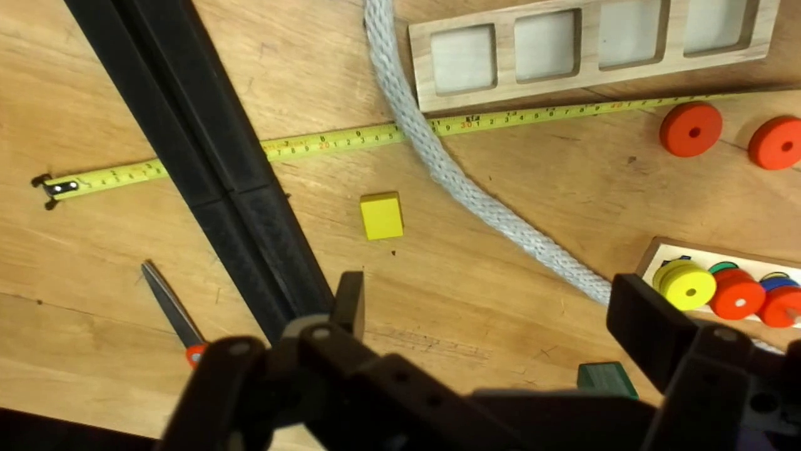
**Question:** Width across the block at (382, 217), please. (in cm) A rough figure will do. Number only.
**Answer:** 3

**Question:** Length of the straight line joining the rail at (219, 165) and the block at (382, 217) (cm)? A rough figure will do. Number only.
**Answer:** 12

